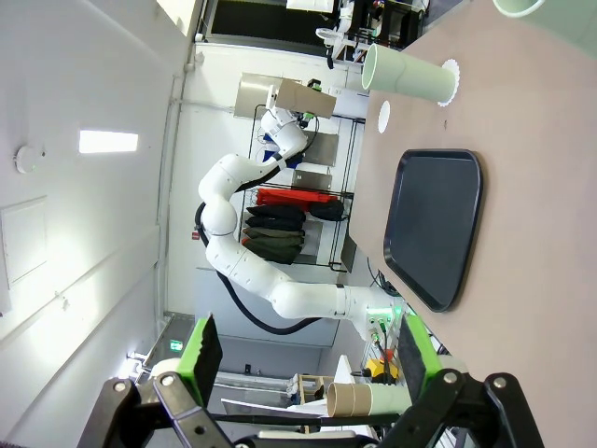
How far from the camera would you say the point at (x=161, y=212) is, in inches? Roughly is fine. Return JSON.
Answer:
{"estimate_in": 169}
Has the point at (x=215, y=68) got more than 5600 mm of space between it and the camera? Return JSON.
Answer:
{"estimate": false}
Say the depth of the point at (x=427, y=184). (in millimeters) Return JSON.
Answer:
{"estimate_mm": 616}
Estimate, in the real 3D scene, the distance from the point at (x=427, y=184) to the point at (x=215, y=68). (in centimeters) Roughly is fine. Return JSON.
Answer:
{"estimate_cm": 429}
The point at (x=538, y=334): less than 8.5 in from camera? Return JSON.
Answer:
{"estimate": false}
